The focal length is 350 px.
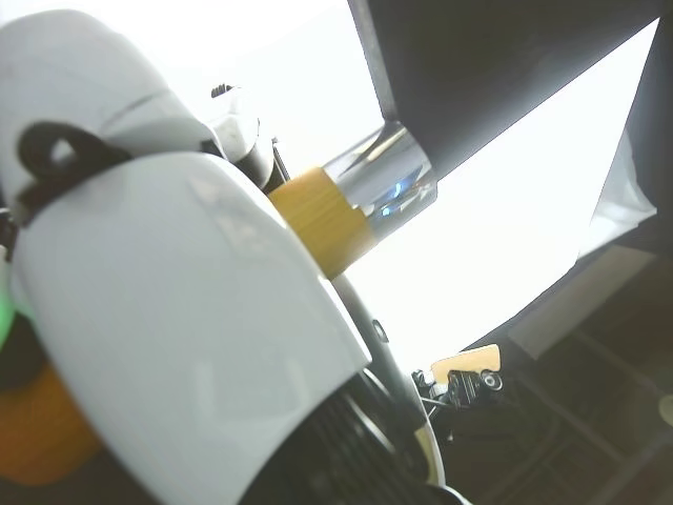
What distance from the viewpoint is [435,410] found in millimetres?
337

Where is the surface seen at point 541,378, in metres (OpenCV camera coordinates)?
(1.040, 0.516, 1.871)

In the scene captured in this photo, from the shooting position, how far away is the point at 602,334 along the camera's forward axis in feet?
6.034

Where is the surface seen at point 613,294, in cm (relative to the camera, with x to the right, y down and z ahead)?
(144.1, 5.8, 185.9)

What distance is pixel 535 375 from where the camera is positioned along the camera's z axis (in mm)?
1878

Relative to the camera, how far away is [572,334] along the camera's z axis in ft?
6.119

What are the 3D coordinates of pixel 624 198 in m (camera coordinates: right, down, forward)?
(0.449, -0.140, 0.555)

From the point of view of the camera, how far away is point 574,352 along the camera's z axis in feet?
6.075

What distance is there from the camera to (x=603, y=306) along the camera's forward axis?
6.091 ft

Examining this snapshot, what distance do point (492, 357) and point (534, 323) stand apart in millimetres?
1820

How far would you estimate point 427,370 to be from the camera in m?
0.355

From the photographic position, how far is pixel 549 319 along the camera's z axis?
189.2cm

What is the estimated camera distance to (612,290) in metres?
1.862
